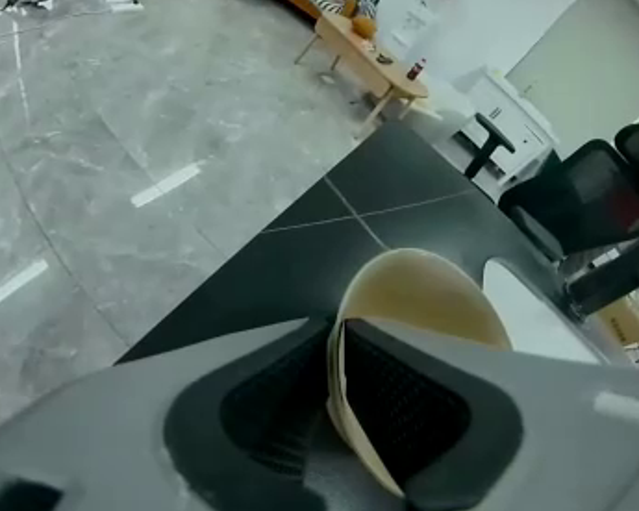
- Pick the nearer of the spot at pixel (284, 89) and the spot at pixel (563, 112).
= spot at pixel (284, 89)
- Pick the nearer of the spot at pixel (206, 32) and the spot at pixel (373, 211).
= spot at pixel (373, 211)
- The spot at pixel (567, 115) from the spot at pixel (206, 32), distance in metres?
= 3.69
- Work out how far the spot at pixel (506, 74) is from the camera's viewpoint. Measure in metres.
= 2.21
